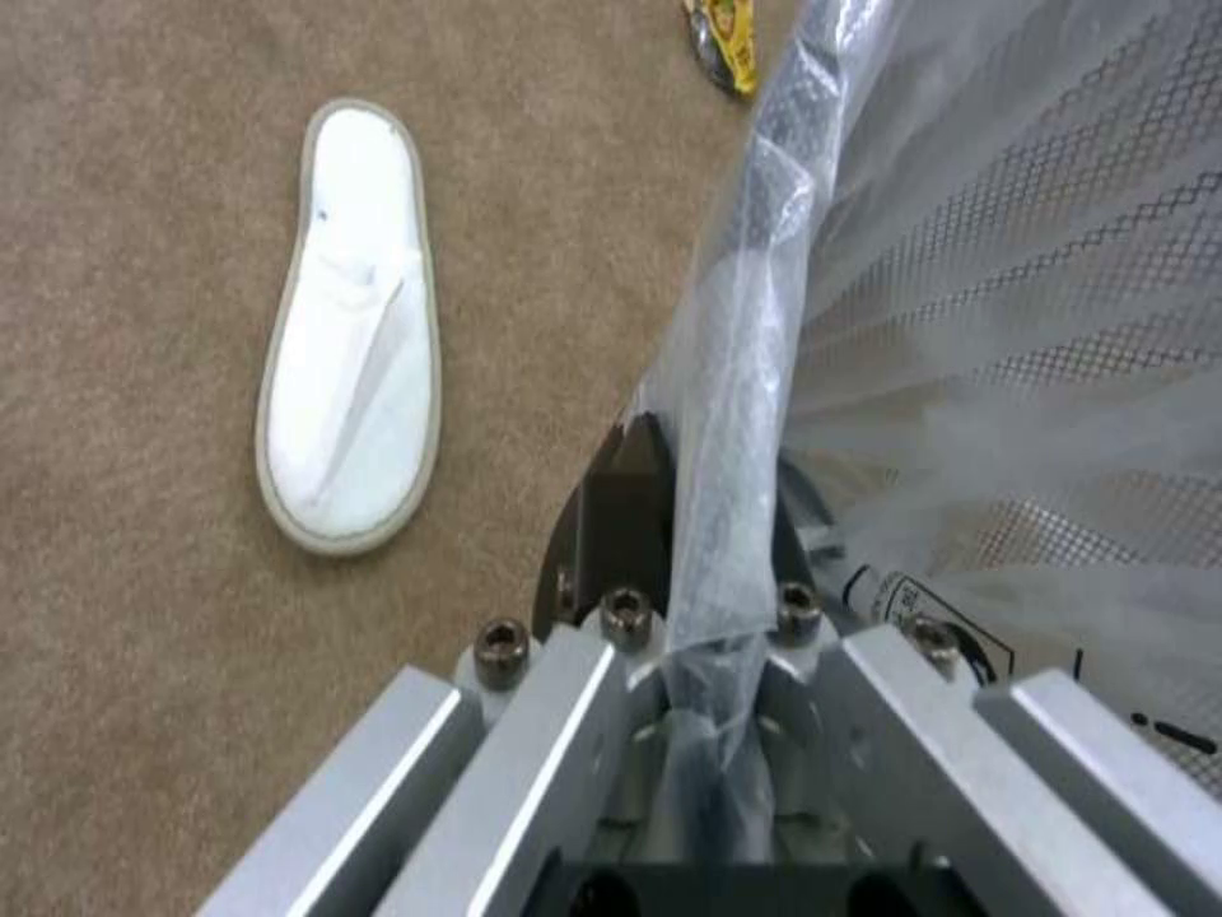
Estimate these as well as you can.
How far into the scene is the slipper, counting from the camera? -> roughly 408 millimeters
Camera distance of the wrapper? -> roughly 611 millimeters
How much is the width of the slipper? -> roughly 103 millimeters
